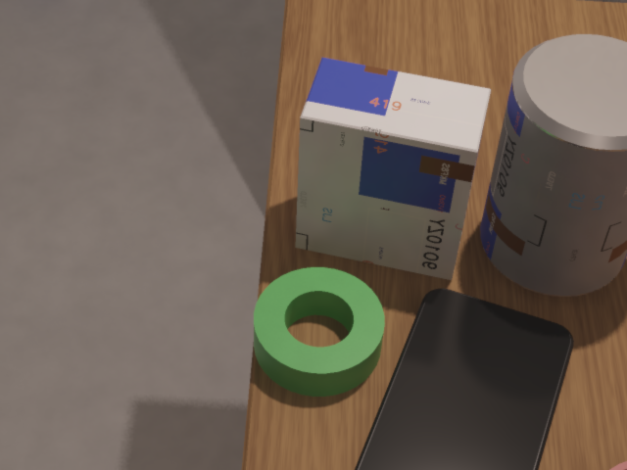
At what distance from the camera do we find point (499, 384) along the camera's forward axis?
537mm

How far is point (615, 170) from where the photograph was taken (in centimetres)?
50.9

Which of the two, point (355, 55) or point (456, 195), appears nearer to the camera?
point (456, 195)

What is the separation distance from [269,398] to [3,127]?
1.04 metres

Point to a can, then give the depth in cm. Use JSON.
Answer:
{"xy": [561, 169], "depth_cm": 51.3}

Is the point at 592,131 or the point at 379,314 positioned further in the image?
the point at 379,314

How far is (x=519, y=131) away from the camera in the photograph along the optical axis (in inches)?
20.51

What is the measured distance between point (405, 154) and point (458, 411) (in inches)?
4.61

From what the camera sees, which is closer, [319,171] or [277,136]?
[319,171]

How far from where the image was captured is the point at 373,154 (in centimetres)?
53.2

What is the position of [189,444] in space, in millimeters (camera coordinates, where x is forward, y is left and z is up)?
(1209, 127, -214)

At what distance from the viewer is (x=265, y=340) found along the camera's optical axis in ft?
1.76

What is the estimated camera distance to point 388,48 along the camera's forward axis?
697mm

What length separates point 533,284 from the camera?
574 millimetres

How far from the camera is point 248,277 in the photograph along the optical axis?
53.18 inches

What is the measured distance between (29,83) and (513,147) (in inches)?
44.35

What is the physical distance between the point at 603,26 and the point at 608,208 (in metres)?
0.22

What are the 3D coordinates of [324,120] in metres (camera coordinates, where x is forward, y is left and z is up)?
(0.524, -0.005, 0.051)
